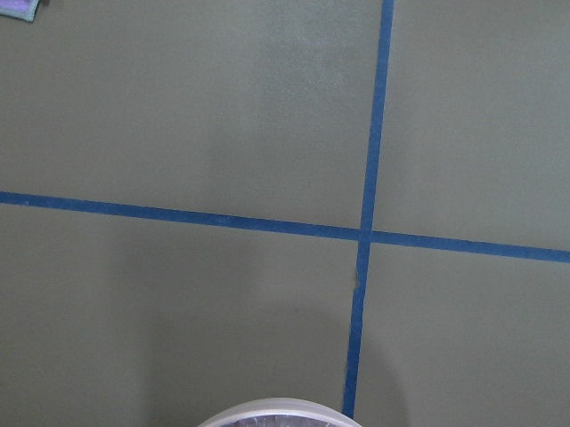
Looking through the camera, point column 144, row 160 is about 35.3 cm away.
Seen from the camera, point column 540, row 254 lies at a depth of 34.8 cm.
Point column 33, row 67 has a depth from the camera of 35.8 cm.
